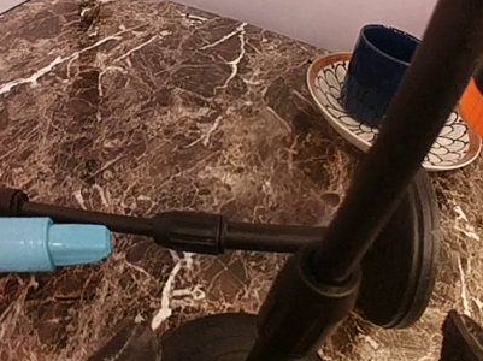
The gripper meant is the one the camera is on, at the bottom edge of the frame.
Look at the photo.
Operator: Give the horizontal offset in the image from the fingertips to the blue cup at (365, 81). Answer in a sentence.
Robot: Measured sideways from the fingers, the position of the blue cup at (365, 81) is 0.072 m to the right.
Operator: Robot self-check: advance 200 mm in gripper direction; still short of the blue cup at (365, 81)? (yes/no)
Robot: yes
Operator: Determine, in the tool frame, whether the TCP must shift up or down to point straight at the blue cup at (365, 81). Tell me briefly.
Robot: Move down.
